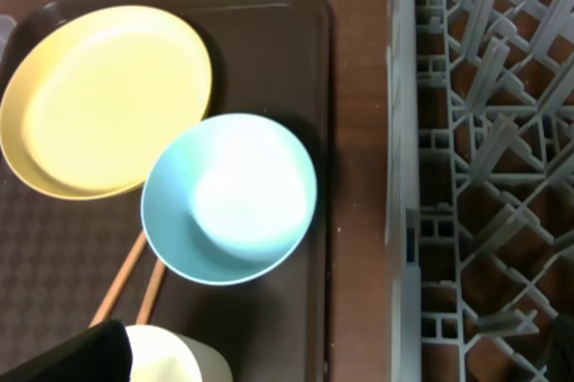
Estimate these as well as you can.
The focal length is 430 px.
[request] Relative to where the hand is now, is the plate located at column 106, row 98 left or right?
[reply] left
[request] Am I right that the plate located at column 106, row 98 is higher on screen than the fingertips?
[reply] yes
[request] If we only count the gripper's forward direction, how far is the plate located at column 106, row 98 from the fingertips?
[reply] 299 mm
